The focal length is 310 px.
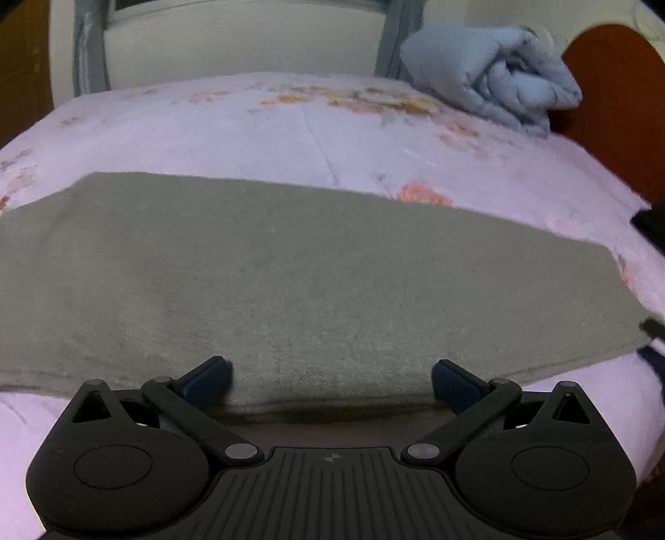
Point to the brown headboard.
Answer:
(624, 108)

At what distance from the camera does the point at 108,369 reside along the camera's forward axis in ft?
0.415

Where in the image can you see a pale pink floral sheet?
(249, 133)

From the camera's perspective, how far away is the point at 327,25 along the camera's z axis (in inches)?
48.35

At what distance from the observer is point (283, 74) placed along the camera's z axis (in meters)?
0.909

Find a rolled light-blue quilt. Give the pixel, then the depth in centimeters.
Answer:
[494, 79], 64.9 centimeters

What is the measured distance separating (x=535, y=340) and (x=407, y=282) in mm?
99

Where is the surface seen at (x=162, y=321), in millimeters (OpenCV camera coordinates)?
(-95, 19, 154)

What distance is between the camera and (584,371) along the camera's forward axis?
158 mm

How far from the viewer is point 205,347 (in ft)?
0.485

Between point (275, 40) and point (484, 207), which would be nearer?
point (484, 207)

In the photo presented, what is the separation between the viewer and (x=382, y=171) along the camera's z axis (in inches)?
12.68

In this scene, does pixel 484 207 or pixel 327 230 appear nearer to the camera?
pixel 327 230

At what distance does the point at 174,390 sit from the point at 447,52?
102.1cm

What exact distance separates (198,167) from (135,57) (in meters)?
1.630

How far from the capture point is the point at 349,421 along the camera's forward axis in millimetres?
133

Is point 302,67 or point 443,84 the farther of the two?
point 302,67

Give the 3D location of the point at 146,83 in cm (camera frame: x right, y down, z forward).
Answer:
(-101.0, -110.9, 118.6)

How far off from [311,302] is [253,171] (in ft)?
0.597

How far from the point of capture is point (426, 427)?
132mm
